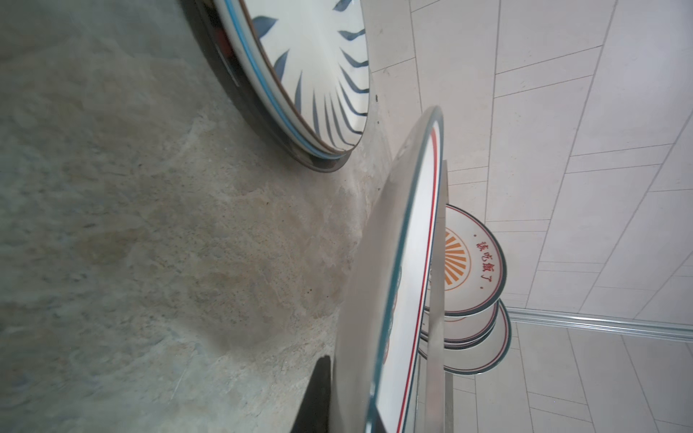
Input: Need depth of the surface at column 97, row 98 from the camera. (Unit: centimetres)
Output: Maybe 9.6 centimetres.
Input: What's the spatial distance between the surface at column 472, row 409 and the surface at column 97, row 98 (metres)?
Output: I'd say 0.980 metres.
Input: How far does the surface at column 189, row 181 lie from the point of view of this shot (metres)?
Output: That's 0.129 metres.
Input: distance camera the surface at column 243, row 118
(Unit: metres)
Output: The depth is 0.163 metres.
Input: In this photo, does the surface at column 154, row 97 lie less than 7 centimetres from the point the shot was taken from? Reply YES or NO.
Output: NO
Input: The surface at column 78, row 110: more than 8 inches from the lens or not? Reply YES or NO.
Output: NO
